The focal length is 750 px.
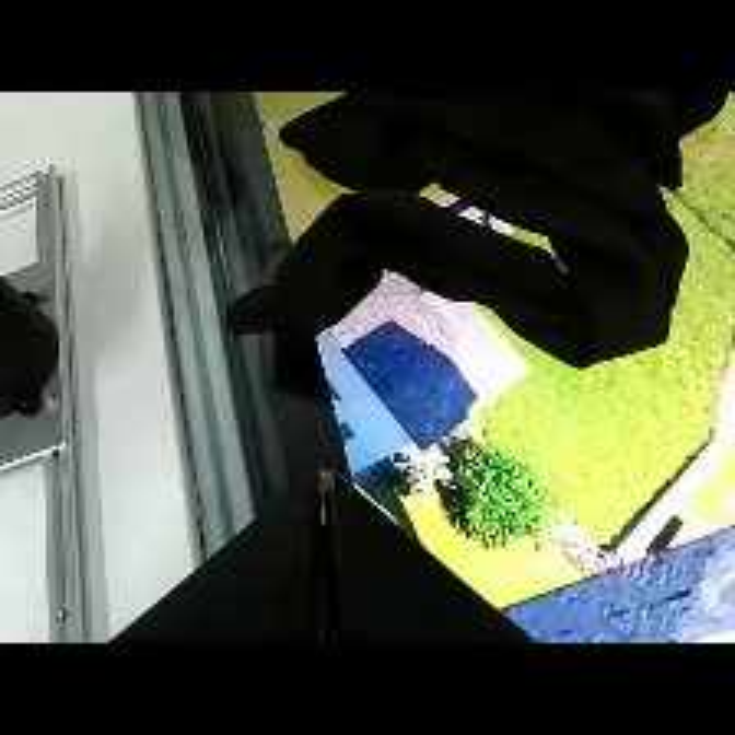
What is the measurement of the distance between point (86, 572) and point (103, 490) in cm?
6.2

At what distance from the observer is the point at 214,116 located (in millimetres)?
733

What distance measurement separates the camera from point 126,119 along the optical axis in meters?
0.780

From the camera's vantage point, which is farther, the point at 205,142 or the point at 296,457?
the point at 205,142

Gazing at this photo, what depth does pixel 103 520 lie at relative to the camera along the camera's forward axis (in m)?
0.540

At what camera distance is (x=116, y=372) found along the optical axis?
60.8 centimetres

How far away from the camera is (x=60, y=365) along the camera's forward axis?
2.007 ft

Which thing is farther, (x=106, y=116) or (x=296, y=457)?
(x=106, y=116)

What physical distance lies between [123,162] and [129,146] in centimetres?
2.2

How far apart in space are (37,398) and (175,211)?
0.701 ft

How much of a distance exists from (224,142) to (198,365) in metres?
0.250

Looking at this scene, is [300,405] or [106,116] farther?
[106,116]

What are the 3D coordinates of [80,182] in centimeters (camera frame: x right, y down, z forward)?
(-23.9, -22.6, 75.2)

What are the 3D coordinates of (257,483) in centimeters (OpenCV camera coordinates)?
(-4.2, 5.2, 51.4)

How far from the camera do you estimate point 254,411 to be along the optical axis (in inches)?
21.47

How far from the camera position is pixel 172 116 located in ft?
2.482

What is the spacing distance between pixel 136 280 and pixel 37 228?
0.142 meters

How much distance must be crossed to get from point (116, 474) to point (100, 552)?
6.0 centimetres

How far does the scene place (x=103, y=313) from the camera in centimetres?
64.7

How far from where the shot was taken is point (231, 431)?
542 millimetres

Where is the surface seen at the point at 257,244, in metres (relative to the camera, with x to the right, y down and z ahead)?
(-0.051, -0.136, 0.626)
